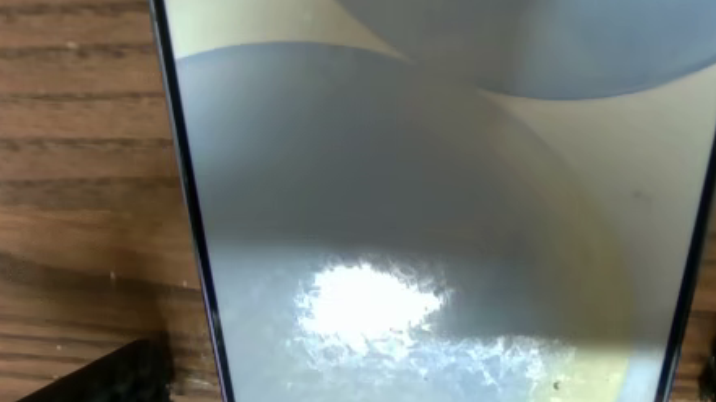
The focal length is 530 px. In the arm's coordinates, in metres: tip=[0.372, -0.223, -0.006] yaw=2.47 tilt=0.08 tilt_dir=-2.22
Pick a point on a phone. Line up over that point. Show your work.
Phone: pixel (457, 68)
Spot straight below the gripper: (418, 369)
Gap right in the image ≈ 0.005 m
Gap up in the image ≈ 0.055 m
Image right, in the arm's axes = (cos(yaw), sin(yaw)) = (cos(2.47), sin(2.47)) = (-0.783, 0.622)
Image up, in the arm's axes = (-sin(yaw), cos(yaw)) = (-0.622, -0.783)
Move = gap right · image right + gap up · image up = 0.005 · (-0.783, 0.622) + 0.055 · (-0.622, -0.783) = (-0.038, -0.040) m
Target = tip + move = (0.372, -0.223) + (-0.038, -0.040) = (0.334, -0.263) m
Length of the move = √((-0.038)² + (-0.040)²) = 0.055 m
Already lined up (within 0.02 m)? 0.055 ≥ 0.02, so no
